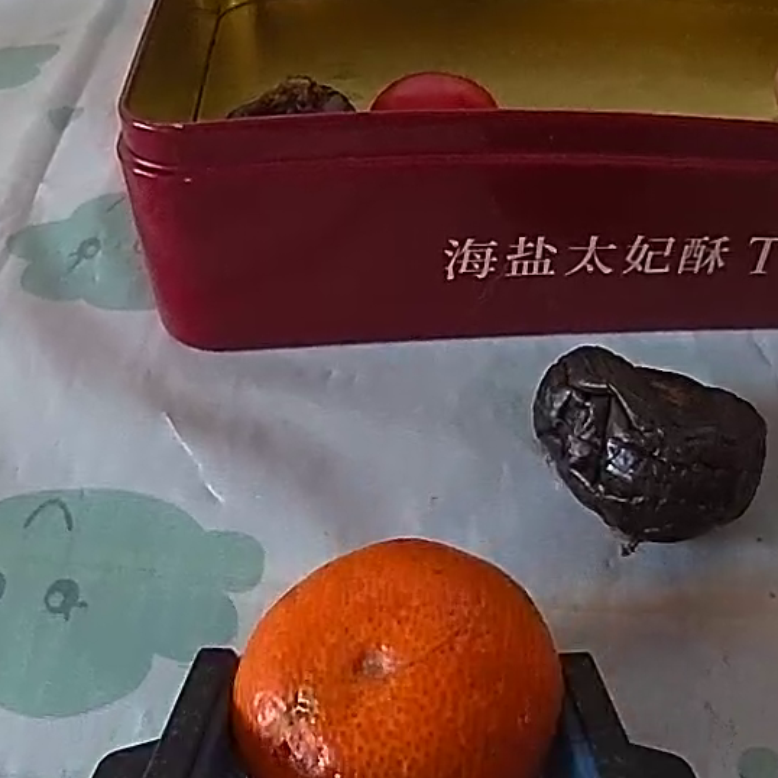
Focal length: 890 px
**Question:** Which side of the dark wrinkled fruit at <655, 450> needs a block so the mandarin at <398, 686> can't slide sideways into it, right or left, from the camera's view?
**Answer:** left

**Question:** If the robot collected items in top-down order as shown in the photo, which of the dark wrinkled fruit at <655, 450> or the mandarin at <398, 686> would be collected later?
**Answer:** the mandarin

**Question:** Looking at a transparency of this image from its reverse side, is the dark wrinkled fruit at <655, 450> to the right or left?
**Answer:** left

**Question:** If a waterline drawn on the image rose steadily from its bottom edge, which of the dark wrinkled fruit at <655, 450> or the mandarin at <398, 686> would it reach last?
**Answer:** the dark wrinkled fruit

